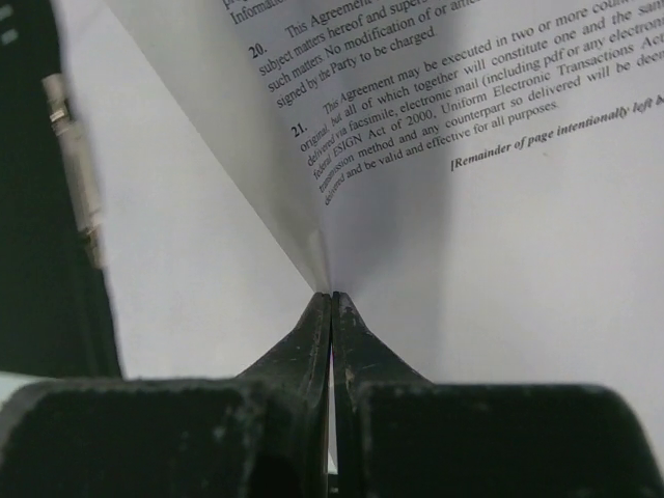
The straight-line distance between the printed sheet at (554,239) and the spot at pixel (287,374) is 0.204 meters.
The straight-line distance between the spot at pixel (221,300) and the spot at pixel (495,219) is 0.185 meters.
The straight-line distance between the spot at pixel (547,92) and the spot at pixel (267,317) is 0.211 meters.
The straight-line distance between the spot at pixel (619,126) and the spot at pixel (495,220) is 0.073 meters.
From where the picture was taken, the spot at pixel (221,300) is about 0.308 meters away.
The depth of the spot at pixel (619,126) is 0.216 meters.
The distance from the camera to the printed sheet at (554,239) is 0.237 meters.
